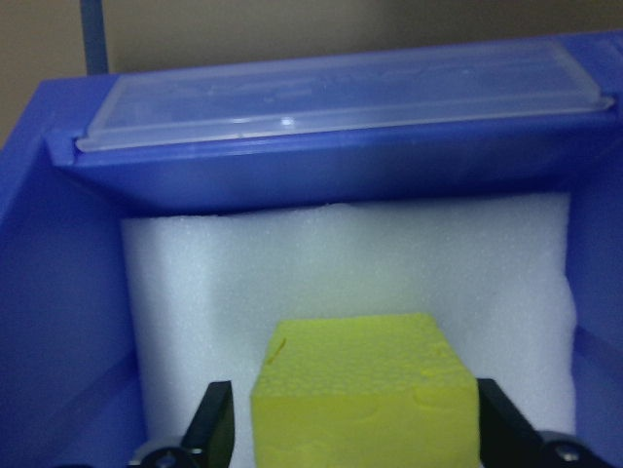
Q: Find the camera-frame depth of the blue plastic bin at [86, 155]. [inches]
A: ~5.4 inches
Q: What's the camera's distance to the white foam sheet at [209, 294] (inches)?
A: ~7.1 inches
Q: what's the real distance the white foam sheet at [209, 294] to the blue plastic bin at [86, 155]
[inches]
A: ~2.8 inches
